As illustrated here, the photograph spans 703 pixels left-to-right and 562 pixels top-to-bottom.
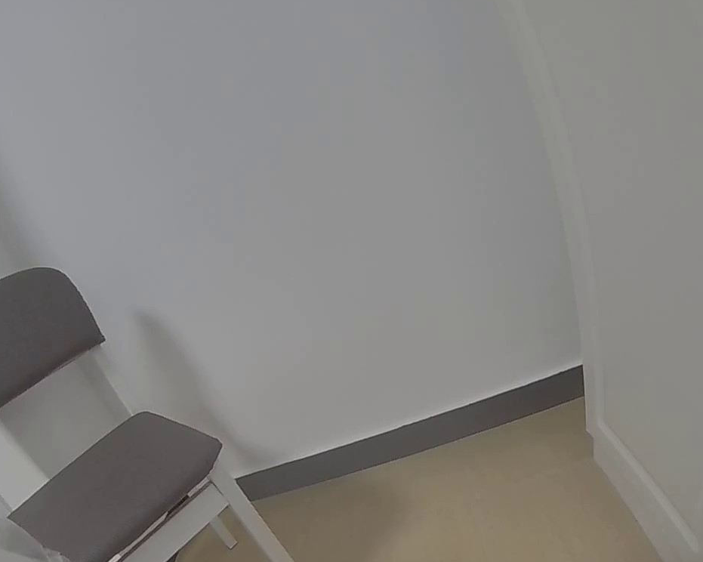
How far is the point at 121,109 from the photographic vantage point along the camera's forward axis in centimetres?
71.2

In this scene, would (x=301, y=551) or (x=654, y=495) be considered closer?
(x=654, y=495)

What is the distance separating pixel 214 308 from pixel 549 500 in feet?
2.601

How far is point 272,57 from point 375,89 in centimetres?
19.6

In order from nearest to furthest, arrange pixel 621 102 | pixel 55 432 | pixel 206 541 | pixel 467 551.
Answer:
pixel 621 102 → pixel 467 551 → pixel 55 432 → pixel 206 541

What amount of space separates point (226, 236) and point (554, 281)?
69.1cm

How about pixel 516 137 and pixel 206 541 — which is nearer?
pixel 516 137

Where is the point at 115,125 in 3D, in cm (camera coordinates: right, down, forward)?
(-45.7, -34.1, 71.9)

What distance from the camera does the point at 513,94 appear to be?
2.395 feet

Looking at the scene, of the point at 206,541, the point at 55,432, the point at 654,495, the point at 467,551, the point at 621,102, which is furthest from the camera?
the point at 206,541

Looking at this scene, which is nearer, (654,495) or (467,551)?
(654,495)

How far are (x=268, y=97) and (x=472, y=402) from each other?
0.776 metres

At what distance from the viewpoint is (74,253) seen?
773 mm

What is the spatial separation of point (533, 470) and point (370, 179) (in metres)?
0.675

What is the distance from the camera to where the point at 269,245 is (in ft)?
2.592

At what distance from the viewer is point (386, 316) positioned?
32.63 inches

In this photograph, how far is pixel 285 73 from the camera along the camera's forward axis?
0.715 meters

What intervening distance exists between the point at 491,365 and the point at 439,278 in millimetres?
242

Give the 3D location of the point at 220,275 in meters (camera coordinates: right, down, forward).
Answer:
(-0.269, -0.019, 0.800)

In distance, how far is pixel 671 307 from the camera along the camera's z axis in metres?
0.365

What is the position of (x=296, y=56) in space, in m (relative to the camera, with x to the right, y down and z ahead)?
(-0.092, -0.420, 0.708)

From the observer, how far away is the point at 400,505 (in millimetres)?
757

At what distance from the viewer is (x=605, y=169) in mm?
429
